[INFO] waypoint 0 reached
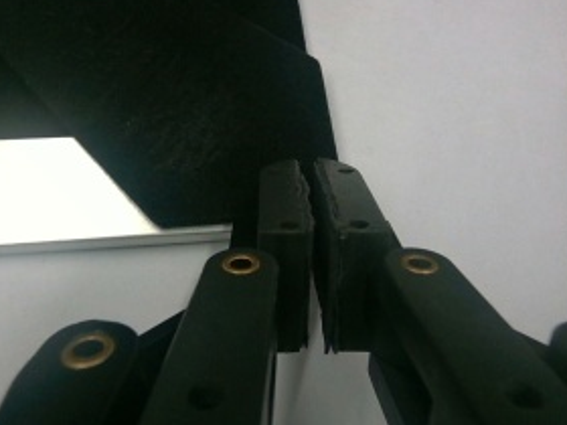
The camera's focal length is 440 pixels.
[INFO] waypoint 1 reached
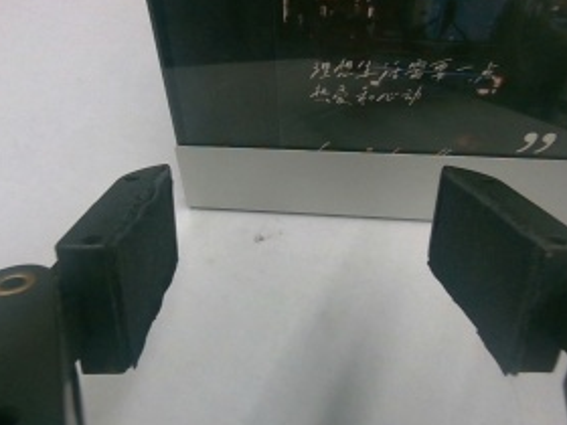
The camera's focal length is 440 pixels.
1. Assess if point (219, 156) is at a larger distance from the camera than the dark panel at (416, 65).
Yes.
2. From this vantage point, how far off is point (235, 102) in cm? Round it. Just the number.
14
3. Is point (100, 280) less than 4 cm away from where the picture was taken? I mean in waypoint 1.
No.
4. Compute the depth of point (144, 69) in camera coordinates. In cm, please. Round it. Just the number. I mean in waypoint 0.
12
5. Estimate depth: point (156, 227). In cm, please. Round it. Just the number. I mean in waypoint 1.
9
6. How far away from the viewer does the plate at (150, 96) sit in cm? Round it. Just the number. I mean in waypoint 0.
11
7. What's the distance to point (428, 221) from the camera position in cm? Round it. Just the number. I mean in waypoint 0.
12
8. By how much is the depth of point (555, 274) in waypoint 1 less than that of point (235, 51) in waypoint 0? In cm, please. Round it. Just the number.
5
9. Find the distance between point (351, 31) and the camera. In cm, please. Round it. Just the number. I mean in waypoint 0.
15
